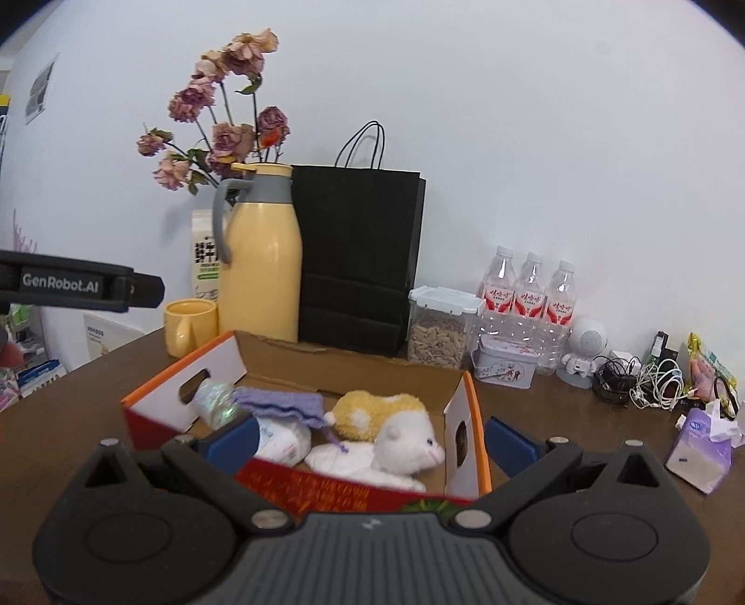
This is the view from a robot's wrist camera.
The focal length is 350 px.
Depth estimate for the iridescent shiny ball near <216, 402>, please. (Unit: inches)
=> approximately 13.3 inches
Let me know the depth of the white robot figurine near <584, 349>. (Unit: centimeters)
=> approximately 57.7 centimeters
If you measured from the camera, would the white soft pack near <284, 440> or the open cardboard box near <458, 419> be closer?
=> the white soft pack
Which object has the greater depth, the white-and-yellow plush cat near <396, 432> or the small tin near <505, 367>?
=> the small tin
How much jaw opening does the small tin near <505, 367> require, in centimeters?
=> approximately 7.5 centimeters
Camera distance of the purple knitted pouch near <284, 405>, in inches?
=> approximately 12.6 inches
